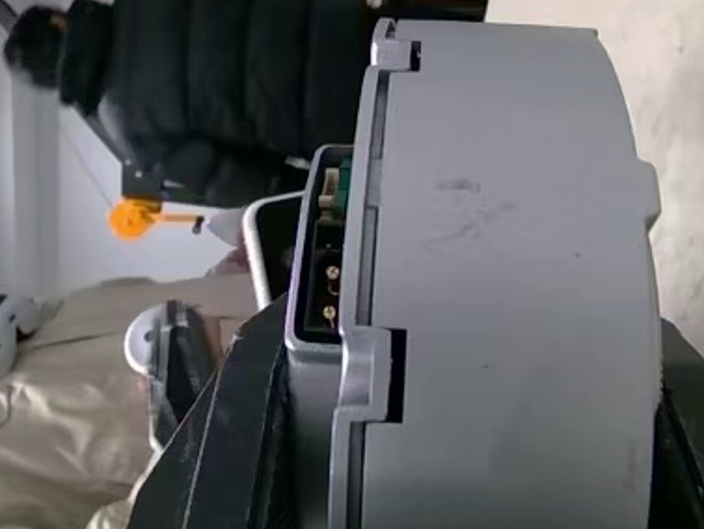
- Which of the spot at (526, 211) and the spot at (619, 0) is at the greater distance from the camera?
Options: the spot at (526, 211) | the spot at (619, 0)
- the spot at (619, 0)
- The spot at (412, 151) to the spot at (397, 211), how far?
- 0.3 in.
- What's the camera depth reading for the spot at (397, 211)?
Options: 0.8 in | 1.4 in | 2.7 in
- 2.7 in
